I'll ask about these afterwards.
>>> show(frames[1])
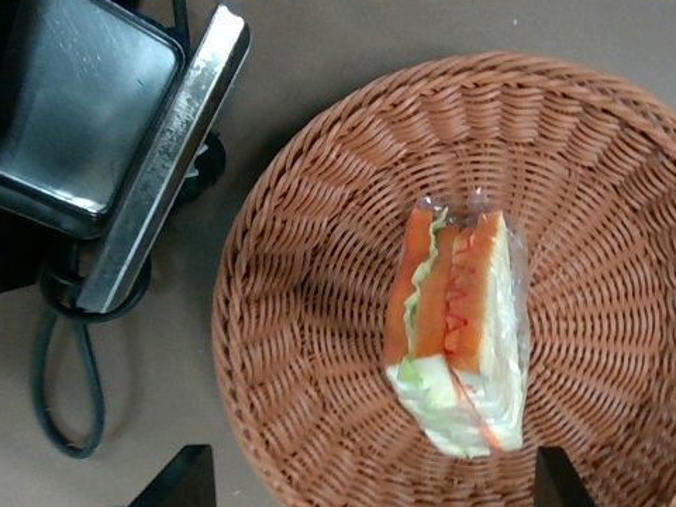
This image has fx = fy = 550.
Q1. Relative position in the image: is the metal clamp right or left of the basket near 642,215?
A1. left

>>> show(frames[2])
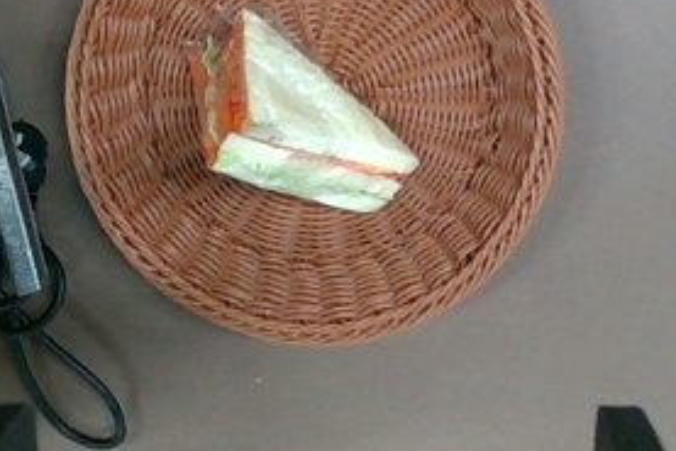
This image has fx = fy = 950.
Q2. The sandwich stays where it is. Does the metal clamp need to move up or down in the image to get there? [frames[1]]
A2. down

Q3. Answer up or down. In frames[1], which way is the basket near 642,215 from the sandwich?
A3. up

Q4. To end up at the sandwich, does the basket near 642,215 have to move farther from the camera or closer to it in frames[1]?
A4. closer

